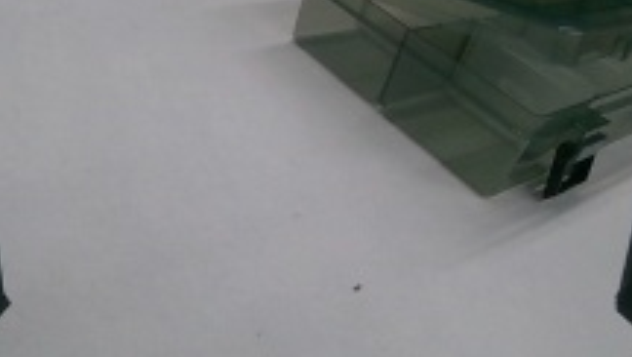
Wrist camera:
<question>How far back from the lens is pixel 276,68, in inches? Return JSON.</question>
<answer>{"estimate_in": 11.4}</answer>
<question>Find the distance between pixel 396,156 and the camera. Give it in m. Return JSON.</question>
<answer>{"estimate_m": 0.262}</answer>
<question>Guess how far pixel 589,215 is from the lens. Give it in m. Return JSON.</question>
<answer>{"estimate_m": 0.269}</answer>
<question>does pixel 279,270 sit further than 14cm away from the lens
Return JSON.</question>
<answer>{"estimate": true}</answer>
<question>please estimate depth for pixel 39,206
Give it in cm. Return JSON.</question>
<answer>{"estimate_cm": 18.5}</answer>
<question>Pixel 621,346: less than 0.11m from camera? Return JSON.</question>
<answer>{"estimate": false}</answer>
